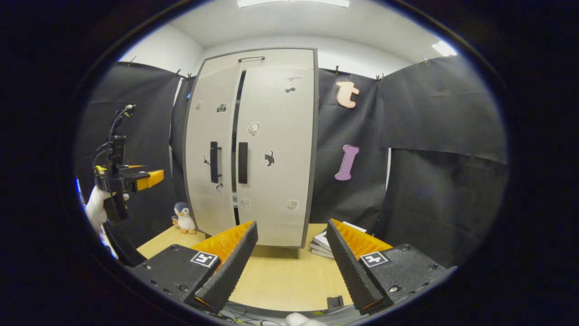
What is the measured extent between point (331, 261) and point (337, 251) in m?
0.687

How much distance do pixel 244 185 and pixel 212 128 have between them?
264mm

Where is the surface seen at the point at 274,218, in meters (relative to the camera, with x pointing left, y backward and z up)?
(0.057, -0.503, -0.221)

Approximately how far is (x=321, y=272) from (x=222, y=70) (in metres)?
1.109

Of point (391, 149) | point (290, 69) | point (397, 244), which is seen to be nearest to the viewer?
point (290, 69)

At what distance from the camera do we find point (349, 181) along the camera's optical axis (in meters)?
1.024

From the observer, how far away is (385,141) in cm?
91.0

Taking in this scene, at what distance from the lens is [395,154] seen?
83.4cm

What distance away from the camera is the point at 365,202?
1.030 meters

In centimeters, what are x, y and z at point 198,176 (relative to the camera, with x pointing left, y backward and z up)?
(36.0, -49.0, -4.7)

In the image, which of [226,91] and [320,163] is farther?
[320,163]

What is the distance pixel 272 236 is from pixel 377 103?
4.110ft

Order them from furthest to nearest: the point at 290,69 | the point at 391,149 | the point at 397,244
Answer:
the point at 391,149
the point at 397,244
the point at 290,69

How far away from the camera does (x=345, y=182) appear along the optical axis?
3.369 feet

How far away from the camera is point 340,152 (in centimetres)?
99.4

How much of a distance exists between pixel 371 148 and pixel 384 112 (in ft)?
1.185

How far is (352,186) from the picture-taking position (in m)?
1.027

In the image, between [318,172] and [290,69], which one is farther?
[318,172]

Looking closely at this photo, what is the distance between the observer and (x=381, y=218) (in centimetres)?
95.7

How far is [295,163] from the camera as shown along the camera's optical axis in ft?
1.566

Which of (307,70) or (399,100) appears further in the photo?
(399,100)

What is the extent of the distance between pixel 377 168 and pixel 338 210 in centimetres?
49.4

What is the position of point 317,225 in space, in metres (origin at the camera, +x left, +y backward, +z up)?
(-0.216, -1.039, -0.524)
